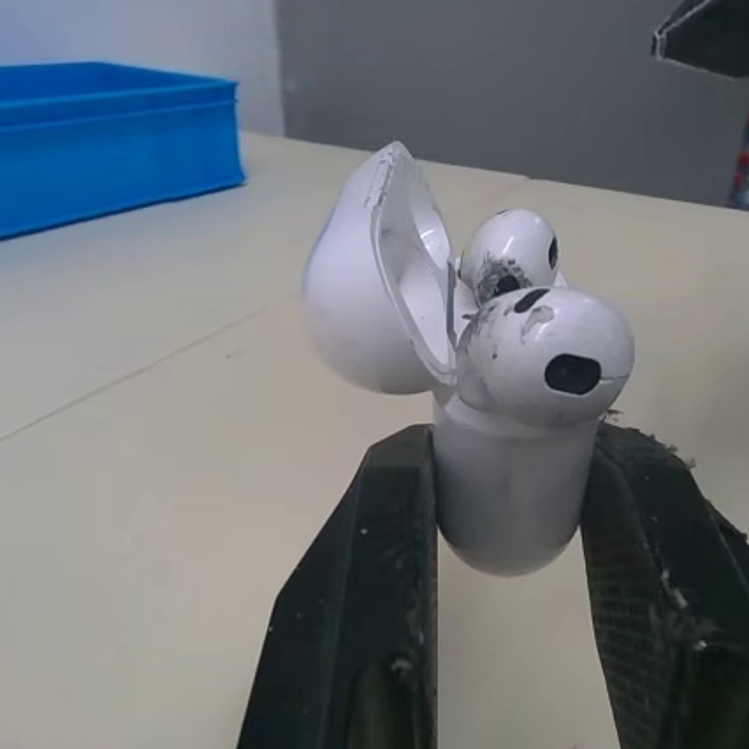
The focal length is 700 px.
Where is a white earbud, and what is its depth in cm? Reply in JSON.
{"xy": [512, 250], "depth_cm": 9.1}
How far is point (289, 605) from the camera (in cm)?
6.4
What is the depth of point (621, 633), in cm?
7.2
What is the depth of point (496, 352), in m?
0.07
